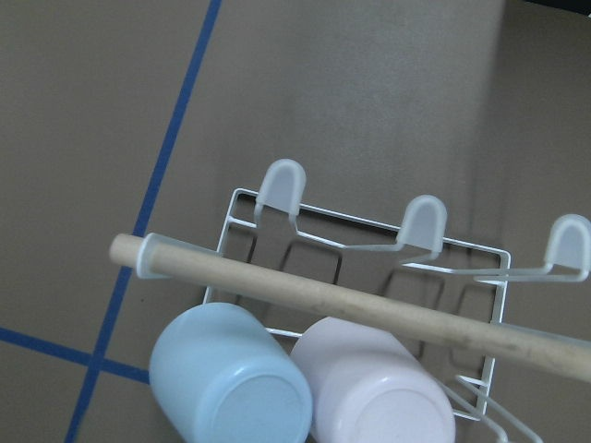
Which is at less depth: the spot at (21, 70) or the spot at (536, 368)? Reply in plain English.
It's the spot at (536, 368).
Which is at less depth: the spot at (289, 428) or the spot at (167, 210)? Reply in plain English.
It's the spot at (289, 428).
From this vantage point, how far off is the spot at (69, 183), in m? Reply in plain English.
Estimated at 0.365 metres.
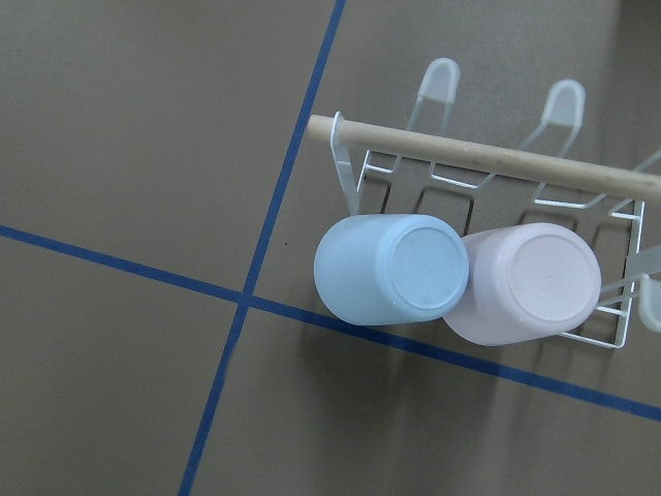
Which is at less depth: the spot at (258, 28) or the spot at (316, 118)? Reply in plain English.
It's the spot at (316, 118).
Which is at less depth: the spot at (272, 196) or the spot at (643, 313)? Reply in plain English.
It's the spot at (643, 313).
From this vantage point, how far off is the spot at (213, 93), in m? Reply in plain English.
Estimated at 0.465 metres.
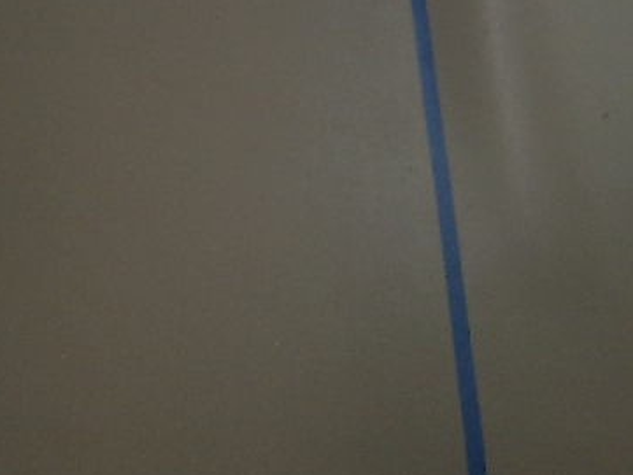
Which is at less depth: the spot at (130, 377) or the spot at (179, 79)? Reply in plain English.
It's the spot at (130, 377).
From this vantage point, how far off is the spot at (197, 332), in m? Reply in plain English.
Estimated at 0.368 metres.
